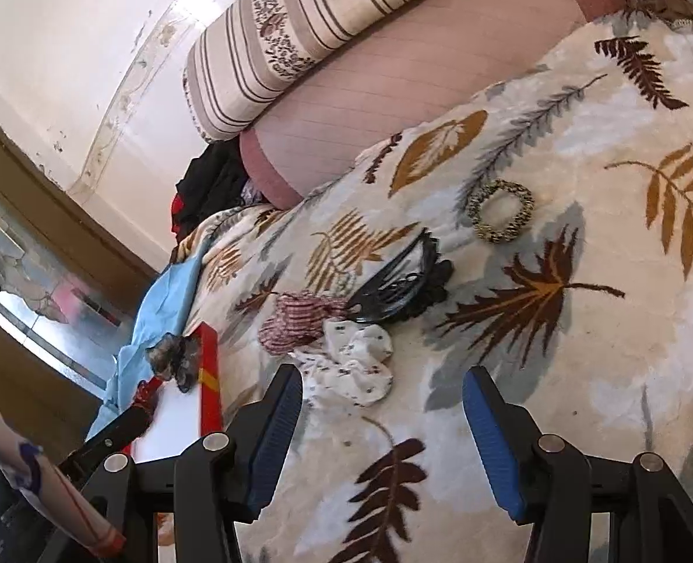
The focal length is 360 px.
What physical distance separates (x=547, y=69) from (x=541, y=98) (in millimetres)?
96

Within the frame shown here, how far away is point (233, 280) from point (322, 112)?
33.8cm

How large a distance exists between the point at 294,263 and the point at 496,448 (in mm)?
427

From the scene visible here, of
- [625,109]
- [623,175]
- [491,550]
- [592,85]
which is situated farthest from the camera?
[592,85]

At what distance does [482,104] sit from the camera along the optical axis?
42.1 centimetres

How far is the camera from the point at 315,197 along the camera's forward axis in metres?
0.608

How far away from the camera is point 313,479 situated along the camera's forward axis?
9.47 inches

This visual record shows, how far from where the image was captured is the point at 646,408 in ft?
0.388

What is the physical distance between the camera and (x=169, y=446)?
0.409 m

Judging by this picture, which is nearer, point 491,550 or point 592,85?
point 491,550

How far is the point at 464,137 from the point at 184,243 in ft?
2.608

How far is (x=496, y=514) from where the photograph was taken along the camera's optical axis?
0.466ft

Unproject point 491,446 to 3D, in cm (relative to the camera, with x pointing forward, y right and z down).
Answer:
(8.2, 3.7, 4.4)

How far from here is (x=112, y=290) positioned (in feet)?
3.951

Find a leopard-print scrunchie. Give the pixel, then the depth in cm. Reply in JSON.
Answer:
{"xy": [500, 210], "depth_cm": 27.2}

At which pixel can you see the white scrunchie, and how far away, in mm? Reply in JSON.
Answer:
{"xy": [352, 360], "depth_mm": 256}

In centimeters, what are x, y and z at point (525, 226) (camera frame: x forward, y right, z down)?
(25.0, 13.7, -4.3)

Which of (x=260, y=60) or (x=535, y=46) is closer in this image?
(x=535, y=46)

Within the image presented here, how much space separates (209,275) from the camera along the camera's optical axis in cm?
72.0
